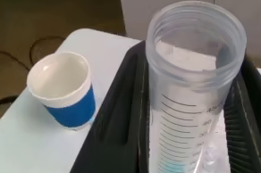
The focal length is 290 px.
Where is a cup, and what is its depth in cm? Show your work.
Position in the image: (62, 87)
Edge pixels: (55, 54), (66, 127)
Apparent size = √((66 - 55)² + (127 - 54)²) = 74 px
Physical size ≈ 10.0 cm
Distance = focal length · physical size / apparent size = 290 · 10.0 / 74 = 39.2 cm
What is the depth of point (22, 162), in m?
0.38
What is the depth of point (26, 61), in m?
1.59
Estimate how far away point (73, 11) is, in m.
1.86
